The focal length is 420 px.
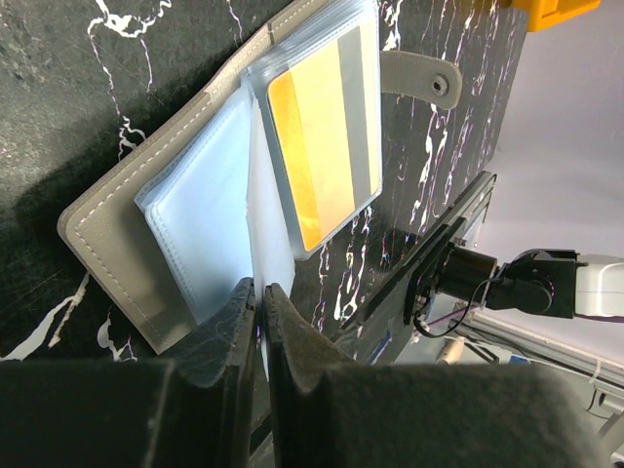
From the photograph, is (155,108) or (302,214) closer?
(155,108)

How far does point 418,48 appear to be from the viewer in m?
0.29

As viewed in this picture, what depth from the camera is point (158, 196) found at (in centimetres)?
10.4

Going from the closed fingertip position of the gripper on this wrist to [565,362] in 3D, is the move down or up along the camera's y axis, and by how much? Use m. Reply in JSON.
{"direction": "down", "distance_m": 0.210}

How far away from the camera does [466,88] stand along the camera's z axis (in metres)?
0.42

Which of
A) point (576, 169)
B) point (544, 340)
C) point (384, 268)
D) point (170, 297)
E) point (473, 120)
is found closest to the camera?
point (170, 297)

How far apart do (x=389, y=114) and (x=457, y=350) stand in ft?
2.48

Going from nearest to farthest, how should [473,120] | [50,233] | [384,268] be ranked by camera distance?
[50,233], [384,268], [473,120]

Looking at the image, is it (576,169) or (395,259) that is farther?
(576,169)

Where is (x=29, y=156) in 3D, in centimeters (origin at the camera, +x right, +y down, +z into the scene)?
(-6.5, -1.8, 9.1)

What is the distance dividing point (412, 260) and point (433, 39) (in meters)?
0.22

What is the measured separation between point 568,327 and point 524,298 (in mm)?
398

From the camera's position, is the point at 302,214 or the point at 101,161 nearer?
the point at 101,161

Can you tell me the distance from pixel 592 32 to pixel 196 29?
0.68m

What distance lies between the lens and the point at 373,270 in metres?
0.34

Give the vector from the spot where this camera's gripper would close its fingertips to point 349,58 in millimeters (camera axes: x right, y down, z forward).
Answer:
(33, -85, 13)

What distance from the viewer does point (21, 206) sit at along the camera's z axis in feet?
0.30

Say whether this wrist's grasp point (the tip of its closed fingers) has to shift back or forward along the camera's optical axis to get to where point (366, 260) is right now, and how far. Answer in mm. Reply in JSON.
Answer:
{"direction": "forward", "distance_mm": 172}

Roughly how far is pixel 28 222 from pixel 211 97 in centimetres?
6.3

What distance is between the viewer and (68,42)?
0.299 ft

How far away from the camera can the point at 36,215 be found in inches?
3.77

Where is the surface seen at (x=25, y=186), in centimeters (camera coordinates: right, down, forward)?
(-6.7, -1.1, 9.2)

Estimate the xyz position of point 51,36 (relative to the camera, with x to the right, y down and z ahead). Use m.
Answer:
(-0.058, -0.044, 0.088)

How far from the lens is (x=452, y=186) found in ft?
1.69

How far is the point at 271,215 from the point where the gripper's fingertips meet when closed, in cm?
3.0

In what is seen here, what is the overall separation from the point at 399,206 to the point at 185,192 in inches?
10.30

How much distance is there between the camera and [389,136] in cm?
28.7
